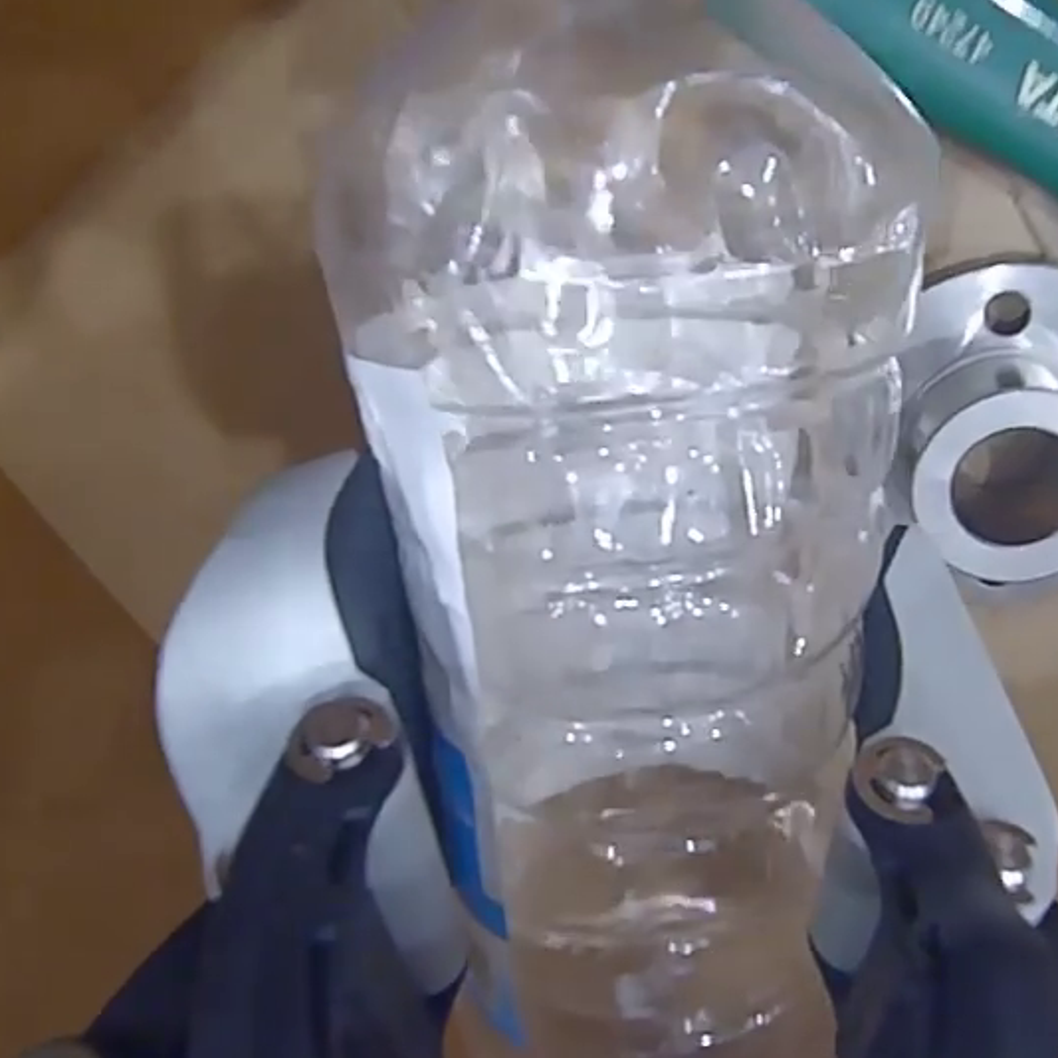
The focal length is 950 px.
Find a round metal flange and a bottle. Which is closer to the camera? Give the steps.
Round metal flange: at (1055, 411), depth ≈ 14.3 cm
Bottle: at (666, 644), depth ≈ 10.1 cm
Depths: 10.1 < 14.3
Closer to the camera: bottle
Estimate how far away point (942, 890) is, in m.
0.082
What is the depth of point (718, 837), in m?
0.108
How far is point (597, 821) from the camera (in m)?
0.107
